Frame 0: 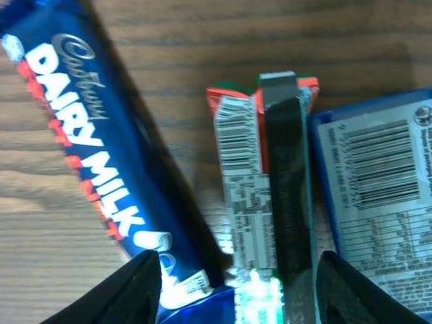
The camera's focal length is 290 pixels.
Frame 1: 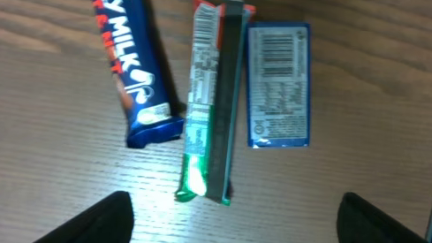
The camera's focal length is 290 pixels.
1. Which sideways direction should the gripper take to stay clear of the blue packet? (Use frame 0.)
Left.
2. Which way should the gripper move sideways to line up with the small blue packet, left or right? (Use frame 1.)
Right.
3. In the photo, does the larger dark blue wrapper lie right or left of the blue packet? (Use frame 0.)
Left.
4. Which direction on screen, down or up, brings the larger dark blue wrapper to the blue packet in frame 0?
Down.
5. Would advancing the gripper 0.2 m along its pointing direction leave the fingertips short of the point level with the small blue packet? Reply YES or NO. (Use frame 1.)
NO.
